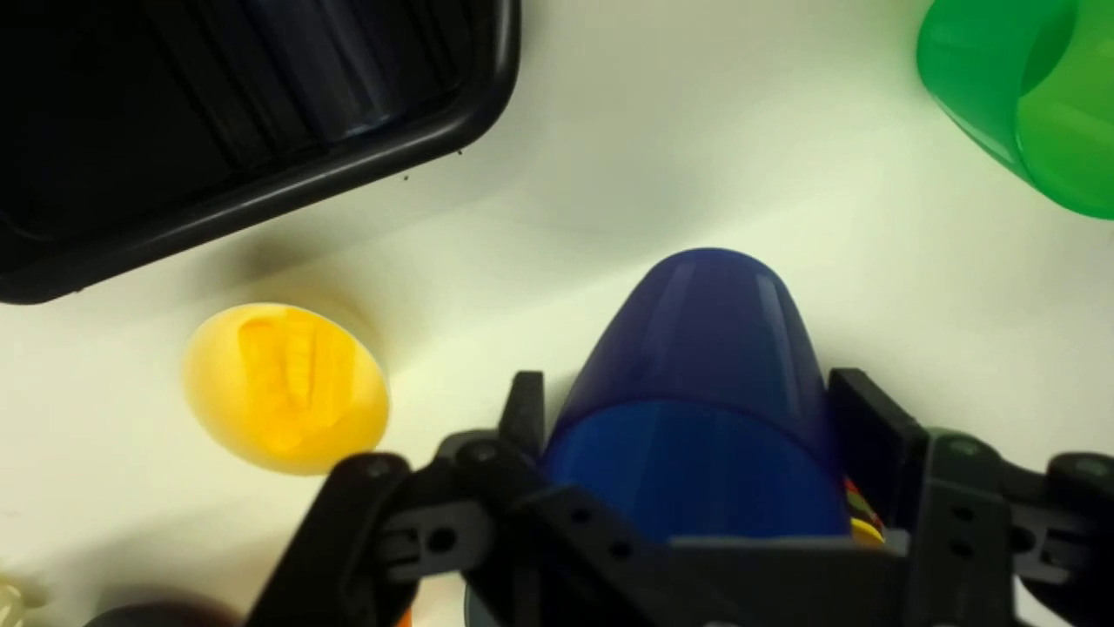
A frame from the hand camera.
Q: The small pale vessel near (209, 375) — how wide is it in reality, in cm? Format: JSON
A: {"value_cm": 8.2}
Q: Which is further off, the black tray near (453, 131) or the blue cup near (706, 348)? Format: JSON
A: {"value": "black tray"}
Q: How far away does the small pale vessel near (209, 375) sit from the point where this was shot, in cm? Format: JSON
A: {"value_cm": 25.9}
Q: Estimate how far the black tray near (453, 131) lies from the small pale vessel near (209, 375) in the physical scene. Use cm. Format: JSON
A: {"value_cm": 14.5}
